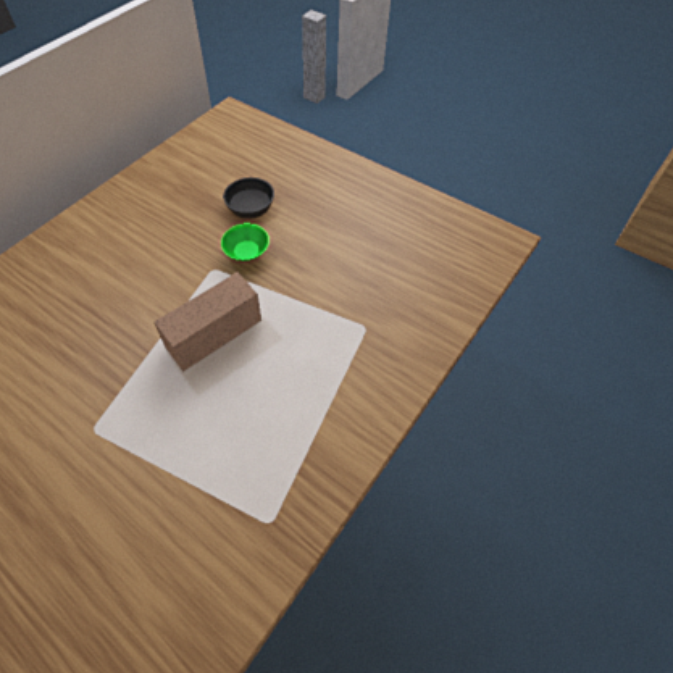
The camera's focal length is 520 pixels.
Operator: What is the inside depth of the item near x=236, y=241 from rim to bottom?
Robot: 0.023 m
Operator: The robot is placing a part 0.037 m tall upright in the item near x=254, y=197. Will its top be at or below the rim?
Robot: no
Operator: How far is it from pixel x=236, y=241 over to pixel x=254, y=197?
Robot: 0.120 m
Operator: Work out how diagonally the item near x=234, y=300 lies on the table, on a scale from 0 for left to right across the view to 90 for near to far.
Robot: 41°
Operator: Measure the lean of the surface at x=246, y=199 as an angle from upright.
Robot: 89°
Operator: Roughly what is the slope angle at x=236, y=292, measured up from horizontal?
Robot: 0°
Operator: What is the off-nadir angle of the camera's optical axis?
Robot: 32°
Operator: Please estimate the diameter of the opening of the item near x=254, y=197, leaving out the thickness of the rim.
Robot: 0.090 m
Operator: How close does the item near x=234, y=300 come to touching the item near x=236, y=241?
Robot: 0.062 m
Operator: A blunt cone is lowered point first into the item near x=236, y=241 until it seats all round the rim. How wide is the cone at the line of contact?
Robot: 0.080 m
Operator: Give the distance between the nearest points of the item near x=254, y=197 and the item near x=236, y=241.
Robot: 0.032 m
